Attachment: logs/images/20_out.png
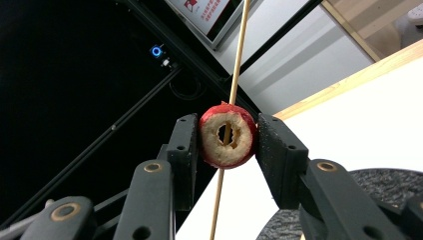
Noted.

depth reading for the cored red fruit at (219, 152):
11cm
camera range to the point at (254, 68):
173cm
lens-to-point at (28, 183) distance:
100cm
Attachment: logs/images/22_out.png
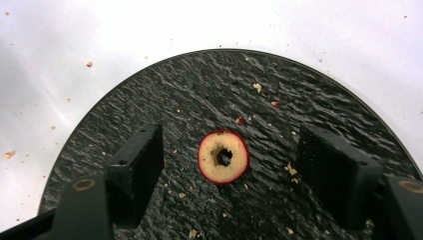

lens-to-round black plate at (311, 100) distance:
12cm
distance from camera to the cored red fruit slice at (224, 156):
12cm
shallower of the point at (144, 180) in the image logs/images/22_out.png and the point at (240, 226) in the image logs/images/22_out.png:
the point at (144, 180) in the image logs/images/22_out.png
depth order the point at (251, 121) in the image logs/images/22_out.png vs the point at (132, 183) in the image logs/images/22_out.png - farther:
the point at (251, 121) in the image logs/images/22_out.png
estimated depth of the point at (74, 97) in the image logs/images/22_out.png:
17cm
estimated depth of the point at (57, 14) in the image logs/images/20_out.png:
126cm
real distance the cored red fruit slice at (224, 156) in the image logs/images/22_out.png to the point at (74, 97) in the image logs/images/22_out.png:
13cm
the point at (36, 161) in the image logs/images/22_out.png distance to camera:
16cm
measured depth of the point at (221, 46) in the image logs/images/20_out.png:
173cm
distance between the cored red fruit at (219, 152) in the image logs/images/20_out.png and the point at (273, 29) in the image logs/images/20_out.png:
153cm
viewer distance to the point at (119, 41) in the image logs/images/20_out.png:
142cm
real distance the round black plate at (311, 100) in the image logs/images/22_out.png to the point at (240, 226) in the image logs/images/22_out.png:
8cm
